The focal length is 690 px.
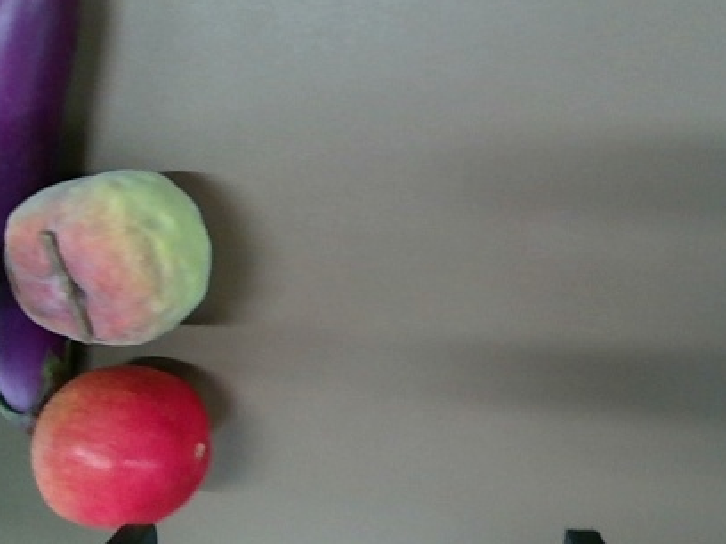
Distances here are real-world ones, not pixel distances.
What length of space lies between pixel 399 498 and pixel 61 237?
0.669 ft

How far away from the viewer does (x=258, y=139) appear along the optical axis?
30.8cm

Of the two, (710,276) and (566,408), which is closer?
(710,276)

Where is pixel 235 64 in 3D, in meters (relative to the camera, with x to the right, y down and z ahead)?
(-0.054, -0.088, 0.300)

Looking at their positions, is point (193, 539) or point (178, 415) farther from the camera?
point (193, 539)

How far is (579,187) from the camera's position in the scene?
279mm

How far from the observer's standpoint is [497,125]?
0.280 meters

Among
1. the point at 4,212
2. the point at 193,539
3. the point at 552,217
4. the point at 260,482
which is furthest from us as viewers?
the point at 193,539

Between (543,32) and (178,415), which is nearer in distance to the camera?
(543,32)

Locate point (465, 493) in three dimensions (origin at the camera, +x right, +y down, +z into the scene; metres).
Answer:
(0.052, 0.112, 0.341)

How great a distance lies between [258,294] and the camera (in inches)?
13.13

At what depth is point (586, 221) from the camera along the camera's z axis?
282 millimetres

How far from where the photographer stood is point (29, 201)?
0.285 m

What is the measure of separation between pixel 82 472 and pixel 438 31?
239mm

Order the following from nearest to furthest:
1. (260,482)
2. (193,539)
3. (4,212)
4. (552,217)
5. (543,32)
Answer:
(543,32)
(552,217)
(4,212)
(260,482)
(193,539)

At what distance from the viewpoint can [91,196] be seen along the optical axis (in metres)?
0.274

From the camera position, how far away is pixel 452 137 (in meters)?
0.286

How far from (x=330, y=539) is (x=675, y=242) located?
23.6 centimetres

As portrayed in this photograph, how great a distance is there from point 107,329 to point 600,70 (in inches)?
8.71

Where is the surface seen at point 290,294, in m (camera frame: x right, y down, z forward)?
(-0.034, 0.011, 0.329)

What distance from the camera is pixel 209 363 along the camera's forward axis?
0.354 metres

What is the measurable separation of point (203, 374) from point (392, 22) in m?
0.195

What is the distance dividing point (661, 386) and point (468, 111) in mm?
148
